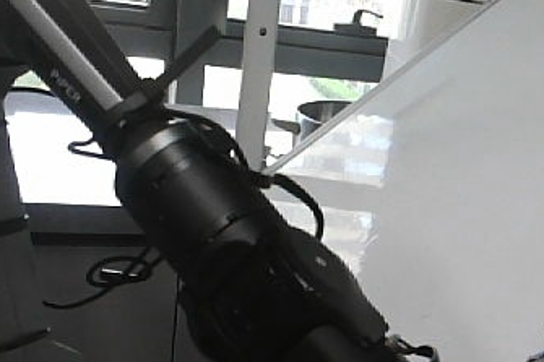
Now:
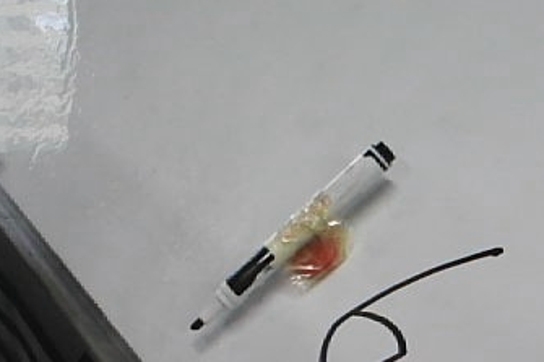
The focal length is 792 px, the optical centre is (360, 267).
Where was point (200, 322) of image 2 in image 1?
out of view
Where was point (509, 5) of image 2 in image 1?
out of view
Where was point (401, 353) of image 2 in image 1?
out of view
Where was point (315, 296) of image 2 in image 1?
out of view
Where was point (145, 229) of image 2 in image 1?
out of view
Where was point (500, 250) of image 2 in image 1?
out of view
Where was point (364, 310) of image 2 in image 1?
out of view
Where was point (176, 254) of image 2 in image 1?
out of view
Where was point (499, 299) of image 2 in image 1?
out of view
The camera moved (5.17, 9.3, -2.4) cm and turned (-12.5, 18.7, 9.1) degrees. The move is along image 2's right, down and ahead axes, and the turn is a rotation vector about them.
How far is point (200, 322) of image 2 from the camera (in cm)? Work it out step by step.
Same point in image 1: out of view, so can't triangulate
Estimated depth ≈ 43.4 cm
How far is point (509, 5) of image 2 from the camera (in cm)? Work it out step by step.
Same point in image 1: out of view, so can't triangulate
Estimated depth ≈ 44.6 cm
